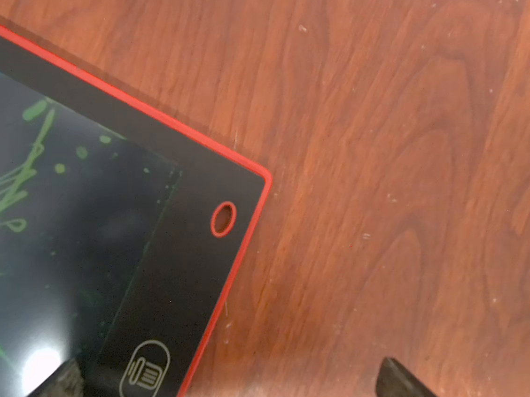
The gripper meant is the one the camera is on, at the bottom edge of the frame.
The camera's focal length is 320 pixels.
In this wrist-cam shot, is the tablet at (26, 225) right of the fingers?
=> no
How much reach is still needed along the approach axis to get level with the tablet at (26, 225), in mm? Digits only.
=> 17
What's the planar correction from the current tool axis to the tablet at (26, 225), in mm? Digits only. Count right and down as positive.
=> -62, -41
